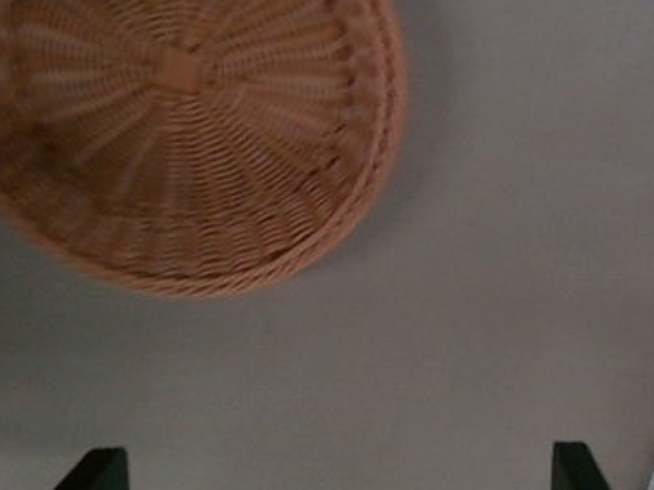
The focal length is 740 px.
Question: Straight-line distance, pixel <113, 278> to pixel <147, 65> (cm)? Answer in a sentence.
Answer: Pixel <147, 65> lies at a distance from pixel <113, 278> of about 14.4 cm.

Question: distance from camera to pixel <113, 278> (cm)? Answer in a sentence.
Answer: From the lens, pixel <113, 278> is about 52.5 cm away.

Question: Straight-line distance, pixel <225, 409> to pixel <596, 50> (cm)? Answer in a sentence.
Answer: The distance of pixel <225, 409> from pixel <596, 50> is about 40.6 cm.

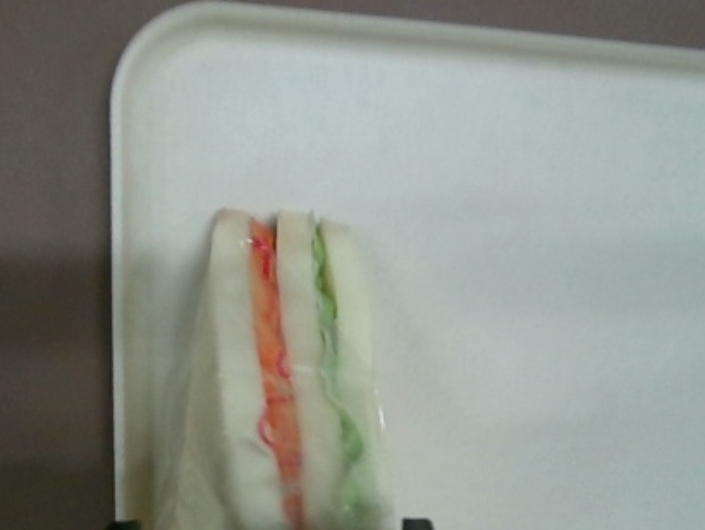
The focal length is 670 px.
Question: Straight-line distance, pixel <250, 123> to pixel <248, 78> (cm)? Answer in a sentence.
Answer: Pixel <248, 78> lies at a distance from pixel <250, 123> of about 1.5 cm.

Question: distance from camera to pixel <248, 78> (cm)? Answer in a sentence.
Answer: From the lens, pixel <248, 78> is about 23.4 cm away.

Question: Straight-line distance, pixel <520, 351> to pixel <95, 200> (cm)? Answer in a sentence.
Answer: The distance of pixel <520, 351> from pixel <95, 200> is about 16.9 cm.

